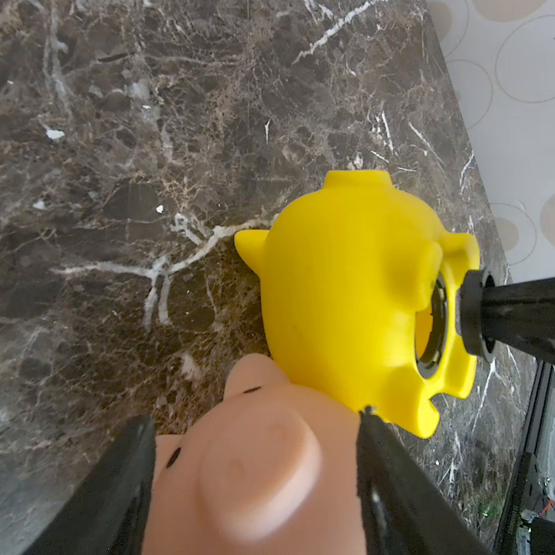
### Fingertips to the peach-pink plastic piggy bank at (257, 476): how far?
roughly 1.9 cm

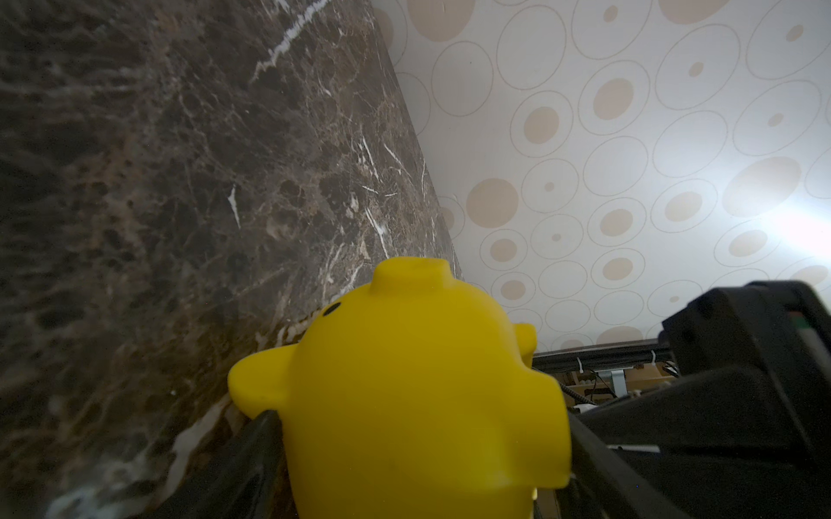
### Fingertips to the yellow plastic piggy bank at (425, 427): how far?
roughly 2.7 cm

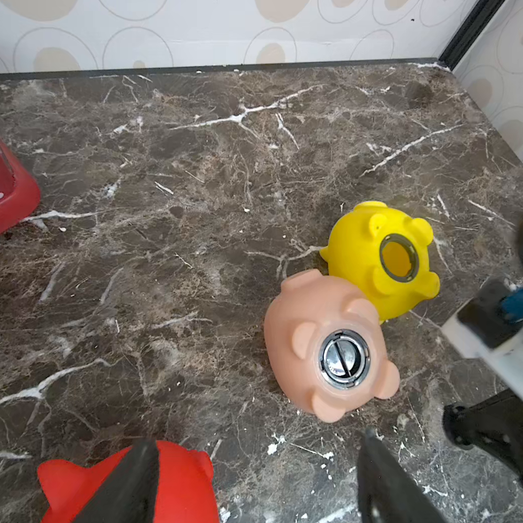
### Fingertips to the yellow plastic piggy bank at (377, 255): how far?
roughly 26.0 cm

